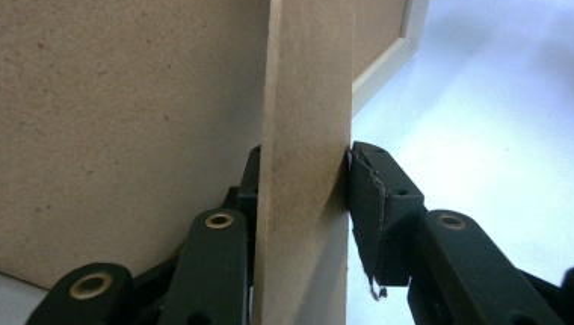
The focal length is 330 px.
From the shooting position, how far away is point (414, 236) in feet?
0.25

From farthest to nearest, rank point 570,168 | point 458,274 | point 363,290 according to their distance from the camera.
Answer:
1. point 570,168
2. point 363,290
3. point 458,274

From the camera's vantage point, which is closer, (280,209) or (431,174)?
(280,209)

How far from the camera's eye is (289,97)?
7.5 centimetres

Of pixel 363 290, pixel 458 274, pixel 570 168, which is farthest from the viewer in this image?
pixel 570 168

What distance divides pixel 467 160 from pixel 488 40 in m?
0.11

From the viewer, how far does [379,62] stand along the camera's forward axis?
0.678 feet

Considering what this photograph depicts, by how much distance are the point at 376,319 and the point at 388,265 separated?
93mm

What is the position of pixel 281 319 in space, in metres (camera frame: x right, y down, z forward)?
(-0.001, 0.034, 0.071)

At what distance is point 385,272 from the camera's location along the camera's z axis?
0.254 ft

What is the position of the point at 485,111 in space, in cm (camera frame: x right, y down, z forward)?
(12.9, -3.3, 21.2)

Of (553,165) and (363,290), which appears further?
(553,165)

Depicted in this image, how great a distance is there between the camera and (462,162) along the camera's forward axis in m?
0.19

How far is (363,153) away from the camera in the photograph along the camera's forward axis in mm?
94

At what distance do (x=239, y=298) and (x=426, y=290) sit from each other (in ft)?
0.13

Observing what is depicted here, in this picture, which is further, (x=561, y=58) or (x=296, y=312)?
(x=561, y=58)

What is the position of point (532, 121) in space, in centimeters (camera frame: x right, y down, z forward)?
(15.8, -2.6, 21.0)

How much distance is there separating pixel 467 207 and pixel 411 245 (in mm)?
128

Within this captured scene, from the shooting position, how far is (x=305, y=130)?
80 mm

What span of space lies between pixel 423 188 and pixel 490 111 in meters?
0.08

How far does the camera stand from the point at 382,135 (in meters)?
0.20

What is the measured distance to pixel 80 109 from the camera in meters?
0.11

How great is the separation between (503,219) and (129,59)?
7.78 inches
